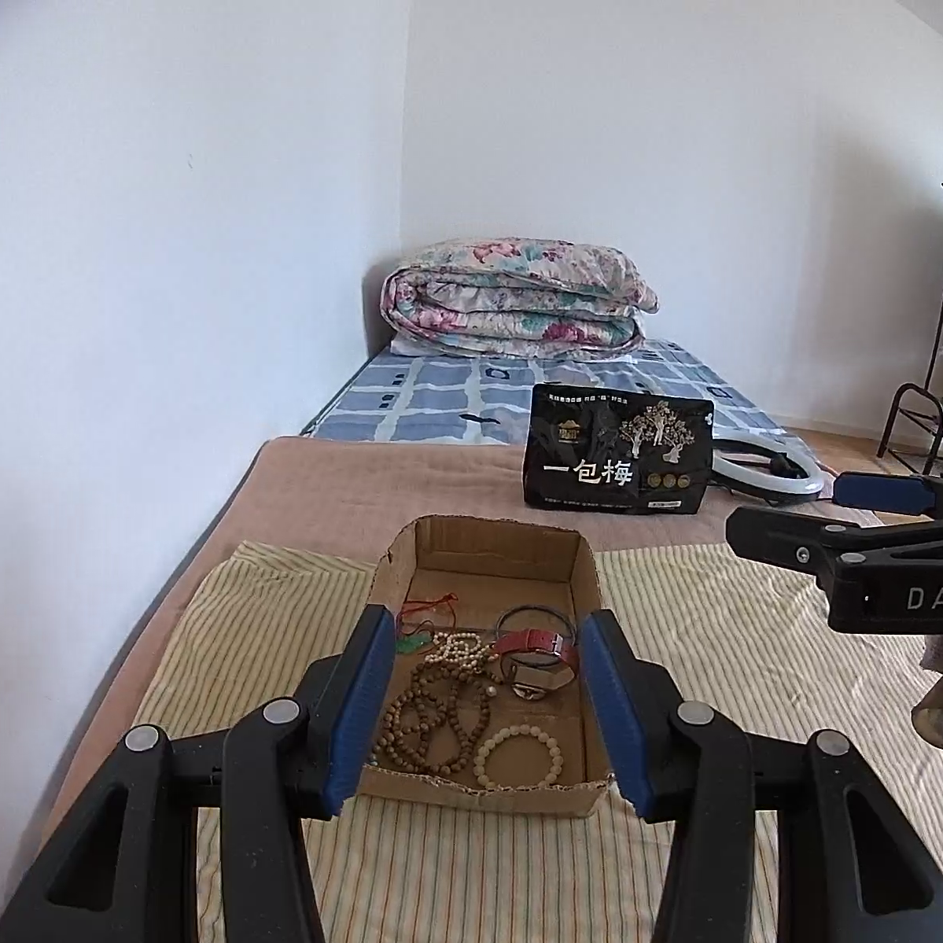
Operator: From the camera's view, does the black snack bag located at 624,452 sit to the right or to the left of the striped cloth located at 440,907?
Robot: right
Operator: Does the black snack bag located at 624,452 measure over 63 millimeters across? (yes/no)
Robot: Yes
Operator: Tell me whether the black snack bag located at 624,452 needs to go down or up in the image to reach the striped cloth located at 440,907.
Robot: down
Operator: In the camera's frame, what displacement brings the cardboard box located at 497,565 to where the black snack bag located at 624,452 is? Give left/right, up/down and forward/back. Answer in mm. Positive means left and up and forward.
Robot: (-157, 121, 103)
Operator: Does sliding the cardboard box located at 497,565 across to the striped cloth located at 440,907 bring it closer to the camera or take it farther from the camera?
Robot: closer
